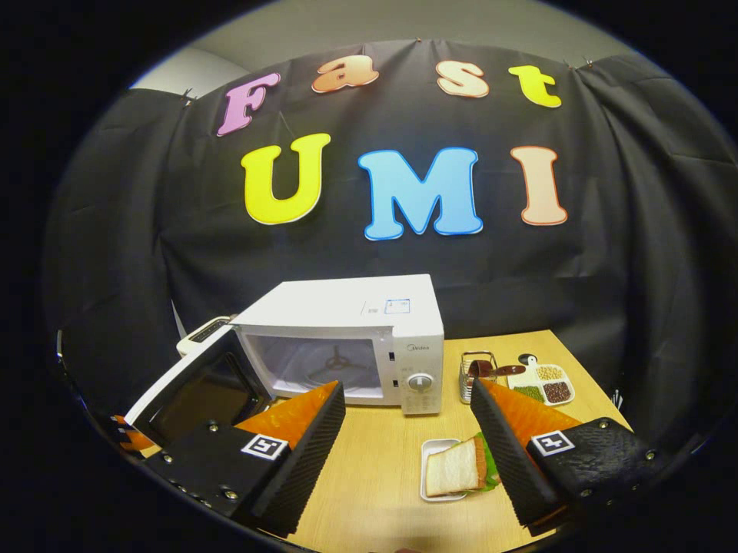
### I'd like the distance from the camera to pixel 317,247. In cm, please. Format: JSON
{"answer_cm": 74.2}

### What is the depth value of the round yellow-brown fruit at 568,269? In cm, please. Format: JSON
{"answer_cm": null}

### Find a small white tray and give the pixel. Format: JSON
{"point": [433, 449]}

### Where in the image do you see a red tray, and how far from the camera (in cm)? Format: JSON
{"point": null, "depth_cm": null}

